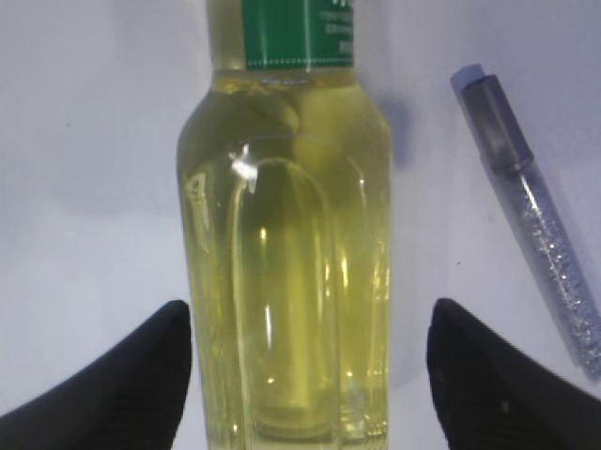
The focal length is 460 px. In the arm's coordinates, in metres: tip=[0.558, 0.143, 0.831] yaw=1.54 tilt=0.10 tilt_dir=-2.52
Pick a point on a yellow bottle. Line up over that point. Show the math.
Yellow bottle: at (286, 282)
Going straight down, the gripper lands at: (317, 243)
Gap right in the image ~ -0.006 m
Gap up in the image ~ 0.009 m, after correcting for the viewing angle (in raw pixels, the point is below the landing spot)
Image right, in the arm's axes = (cos(yaw), sin(yaw)) = (cos(1.54), sin(1.54)) = (0.031, 1.000)
Image up, in the arm's axes = (-sin(yaw), cos(yaw)) = (-1.000, 0.031)
Move = gap right * image right + gap up * image up = -0.006 * (0.031, 1.000) + 0.009 * (-1.000, 0.031) = (-0.009, -0.006) m
New position = tip + move = (0.558, 0.143) + (-0.009, -0.006) = (0.549, 0.137) m
Length of the move = sqrt((-0.009)**2 + (-0.006)**2) = 0.011 m
Lined up before the move (within 0.02 m)? 0.011 < 0.02, so yes
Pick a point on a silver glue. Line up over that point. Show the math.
Silver glue: at (540, 220)
Going straight down, the gripper lands at: (317, 243)
Gap right in the image ~ 0.080 m
Gap up in the image ~ 0.014 m
Image right, in the arm's axes = (cos(yaw), sin(yaw)) = (cos(1.54), sin(1.54)) = (0.031, 1.000)
Image up, in the arm's axes = (-sin(yaw), cos(yaw)) = (-1.000, 0.031)
Move = gap right * image right + gap up * image up = 0.080 * (0.031, 1.000) + 0.014 * (-1.000, 0.031) = (-0.012, 0.080) m
New position = tip + move = (0.558, 0.143) + (-0.012, 0.080) = (0.546, 0.223) m
Length of the move = sqrt((-0.012)**2 + 0.080**2) = 0.081 m
Lined up before the move (within 0.02 m)? 0.081 >= 0.02, so no
